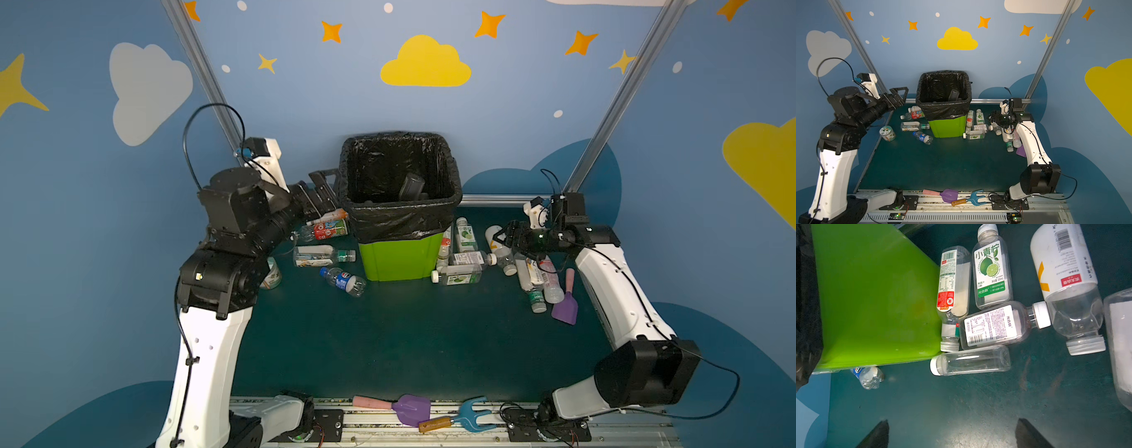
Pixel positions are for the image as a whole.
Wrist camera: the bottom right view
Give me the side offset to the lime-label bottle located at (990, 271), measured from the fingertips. Estimate: 8.3 centimeters to the right.
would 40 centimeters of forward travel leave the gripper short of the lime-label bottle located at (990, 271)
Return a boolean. False
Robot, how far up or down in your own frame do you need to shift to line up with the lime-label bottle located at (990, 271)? Approximately 5.2 centimeters up.
